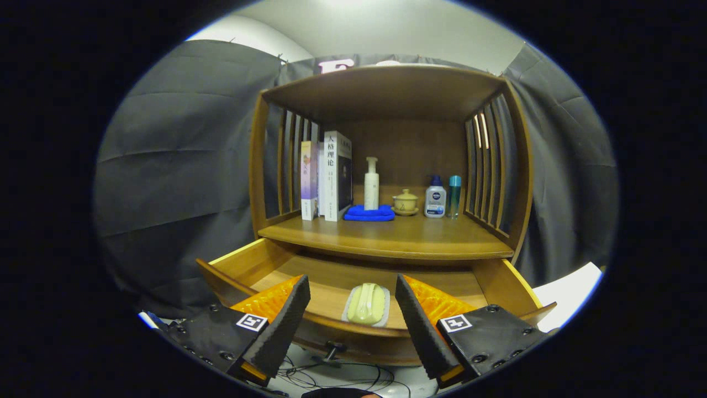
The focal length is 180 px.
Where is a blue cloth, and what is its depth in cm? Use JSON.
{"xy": [357, 214], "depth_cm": 49.1}
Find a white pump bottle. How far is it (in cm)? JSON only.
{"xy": [372, 177], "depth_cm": 53.6}
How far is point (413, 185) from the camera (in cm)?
60.5
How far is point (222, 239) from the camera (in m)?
0.705
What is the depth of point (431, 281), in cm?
34.6
